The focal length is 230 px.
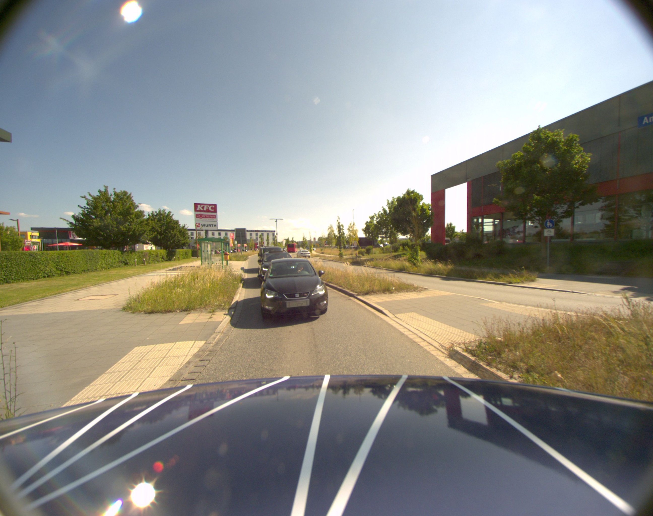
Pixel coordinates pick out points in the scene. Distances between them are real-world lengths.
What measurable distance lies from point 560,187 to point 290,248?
64.4 metres

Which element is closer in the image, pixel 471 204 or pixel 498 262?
pixel 498 262

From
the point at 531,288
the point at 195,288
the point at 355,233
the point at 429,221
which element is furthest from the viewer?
the point at 355,233

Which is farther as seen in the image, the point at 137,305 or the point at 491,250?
the point at 491,250

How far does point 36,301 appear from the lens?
7.61m

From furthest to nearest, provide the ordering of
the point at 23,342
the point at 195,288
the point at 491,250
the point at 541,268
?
the point at 491,250, the point at 541,268, the point at 195,288, the point at 23,342

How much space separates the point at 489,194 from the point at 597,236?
31.3 feet

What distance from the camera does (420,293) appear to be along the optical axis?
8.38 metres

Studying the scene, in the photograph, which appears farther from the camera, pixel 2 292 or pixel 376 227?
pixel 376 227

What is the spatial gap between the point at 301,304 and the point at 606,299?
1012 centimetres

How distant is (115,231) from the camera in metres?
17.8

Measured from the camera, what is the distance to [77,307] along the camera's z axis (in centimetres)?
710

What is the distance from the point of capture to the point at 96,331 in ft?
16.6

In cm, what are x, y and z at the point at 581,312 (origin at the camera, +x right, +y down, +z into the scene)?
(661, 135, 597)

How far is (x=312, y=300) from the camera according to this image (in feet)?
17.9

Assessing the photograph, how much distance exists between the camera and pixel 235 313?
6.82 metres

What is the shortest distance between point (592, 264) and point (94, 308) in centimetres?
2282

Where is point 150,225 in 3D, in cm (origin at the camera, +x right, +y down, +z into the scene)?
(-1601, -313, 2070)

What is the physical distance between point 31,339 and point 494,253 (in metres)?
26.4

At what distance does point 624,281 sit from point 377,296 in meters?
11.9

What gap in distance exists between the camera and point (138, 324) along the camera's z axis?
558cm

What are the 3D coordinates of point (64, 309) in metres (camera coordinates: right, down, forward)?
(-7.78, 1.45, 6.76)

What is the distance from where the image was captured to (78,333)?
4911 millimetres
